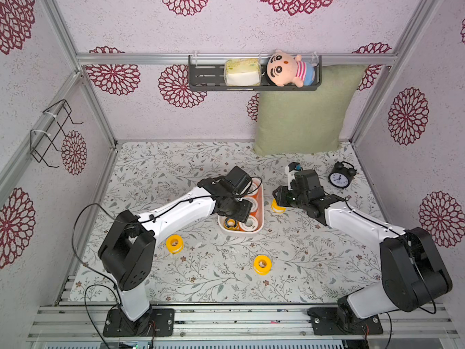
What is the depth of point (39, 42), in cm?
77.9
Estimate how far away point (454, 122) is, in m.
0.750
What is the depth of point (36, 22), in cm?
76.5
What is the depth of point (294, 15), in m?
0.866
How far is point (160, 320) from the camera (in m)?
0.756
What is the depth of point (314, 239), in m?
0.924
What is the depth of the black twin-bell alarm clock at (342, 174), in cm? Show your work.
Edges: (332, 184), (351, 164)
True span ≈ 10.9 cm
Span in pixels = sqrt((351 - 332)^2 + (184 - 164)^2) = 28 px
Focal length ≈ 260 px
Depth = focal length * true span / span in pixels = 260 * 10.9 / 28 = 101.2 cm
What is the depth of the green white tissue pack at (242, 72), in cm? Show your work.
Edges: (224, 72), (261, 72)
True span ≈ 13.2 cm
Span in pixels = 261 - 224 = 37 px
Depth = focal length * true span / span in pixels = 260 * 13.2 / 37 = 92.8 cm
